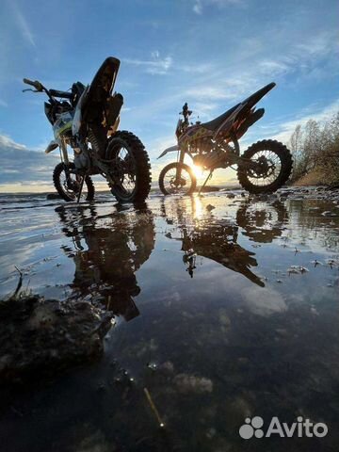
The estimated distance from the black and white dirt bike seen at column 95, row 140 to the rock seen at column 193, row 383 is 2552 millimetres.
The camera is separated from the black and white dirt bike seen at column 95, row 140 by 2783 millimetres.
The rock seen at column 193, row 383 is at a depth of 534 millimetres.
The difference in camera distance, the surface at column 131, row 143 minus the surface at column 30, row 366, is 1810 millimetres.
